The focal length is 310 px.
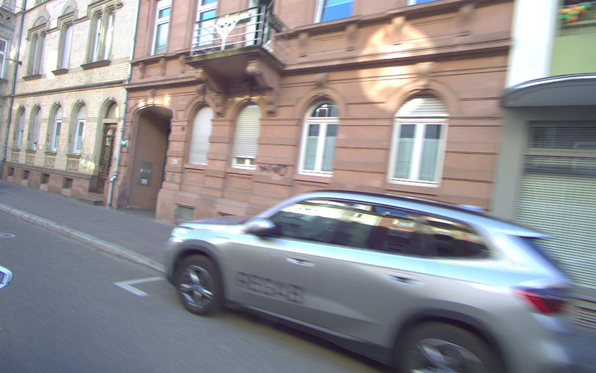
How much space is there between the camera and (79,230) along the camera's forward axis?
7.08m

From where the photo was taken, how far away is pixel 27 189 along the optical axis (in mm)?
14588

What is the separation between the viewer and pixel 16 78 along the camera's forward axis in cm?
1711

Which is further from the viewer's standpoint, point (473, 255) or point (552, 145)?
point (552, 145)

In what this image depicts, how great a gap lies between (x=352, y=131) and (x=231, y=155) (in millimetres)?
3669

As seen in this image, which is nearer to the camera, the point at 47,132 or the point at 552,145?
the point at 552,145

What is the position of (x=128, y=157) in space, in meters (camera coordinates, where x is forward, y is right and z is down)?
(11.20, -6.27, -1.31)

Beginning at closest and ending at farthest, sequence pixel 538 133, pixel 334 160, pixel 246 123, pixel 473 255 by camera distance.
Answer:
1. pixel 473 255
2. pixel 538 133
3. pixel 334 160
4. pixel 246 123

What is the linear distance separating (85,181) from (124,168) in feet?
8.34

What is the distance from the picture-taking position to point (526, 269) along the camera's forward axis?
7.57 feet

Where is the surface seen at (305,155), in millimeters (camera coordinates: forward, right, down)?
(7713, 158, -961)

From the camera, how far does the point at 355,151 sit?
6.68 meters

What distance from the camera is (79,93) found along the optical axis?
13246 millimetres

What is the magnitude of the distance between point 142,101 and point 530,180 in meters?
11.4

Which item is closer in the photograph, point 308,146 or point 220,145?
point 308,146

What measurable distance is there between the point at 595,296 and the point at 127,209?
12.8m

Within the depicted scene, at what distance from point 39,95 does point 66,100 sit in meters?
3.03

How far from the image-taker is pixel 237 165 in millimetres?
8773

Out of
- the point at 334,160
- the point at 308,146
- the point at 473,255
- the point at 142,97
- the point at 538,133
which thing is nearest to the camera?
the point at 473,255

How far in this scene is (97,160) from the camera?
40.6ft

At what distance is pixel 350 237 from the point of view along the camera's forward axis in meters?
2.90

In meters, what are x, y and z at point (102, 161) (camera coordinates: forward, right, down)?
(12.41, -7.98, -1.30)

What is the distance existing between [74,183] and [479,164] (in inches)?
575
